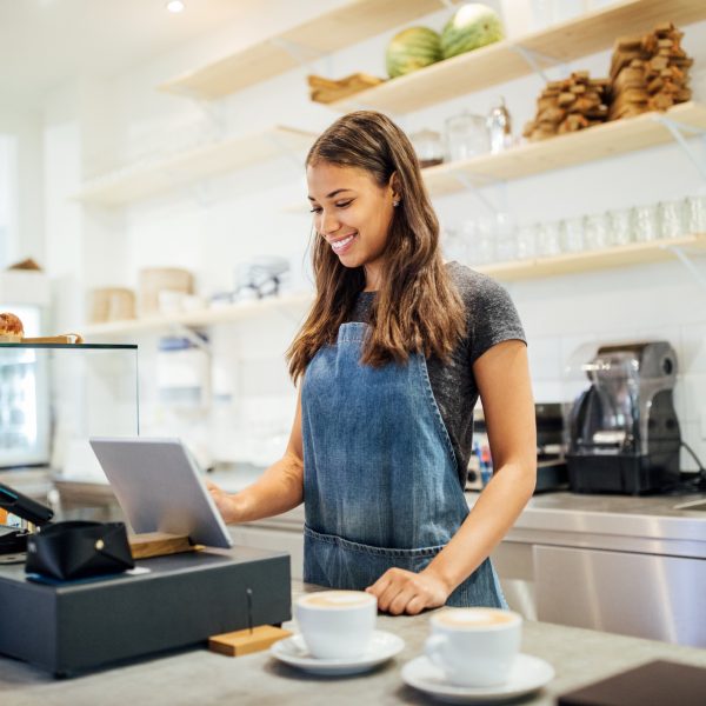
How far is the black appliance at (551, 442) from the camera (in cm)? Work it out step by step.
Edges: (551, 402), (551, 492)
True size ≈ 27.5 cm
Size in pixels = 492 - 402 = 90 px
Focal length ≈ 960 px
Depth = focal length * true size / size in pixels = 960 * 27.5 / 90 = 293.3 cm
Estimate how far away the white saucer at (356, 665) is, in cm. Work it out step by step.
Edges: (270, 655), (404, 647)
True size ≈ 14.4 cm
Size in pixels = sqrt((404 - 270)^2 + (655 - 647)^2) = 134 px
Depth = focal length * true size / size in pixels = 960 * 14.4 / 134 = 103.2 cm
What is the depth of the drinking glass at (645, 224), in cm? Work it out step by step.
Edges: (645, 205), (645, 242)
True size ≈ 10.7 cm
Size in pixels = 242 - 205 = 37 px
Depth = focal length * true size / size in pixels = 960 * 10.7 / 37 = 277.6 cm
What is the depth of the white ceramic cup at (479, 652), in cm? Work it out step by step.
Edges: (425, 647), (520, 647)
True size ≈ 9.0 cm
Size in pixels = 520 - 425 = 95 px
Depth = focal length * true size / size in pixels = 960 * 9.0 / 95 = 90.9 cm
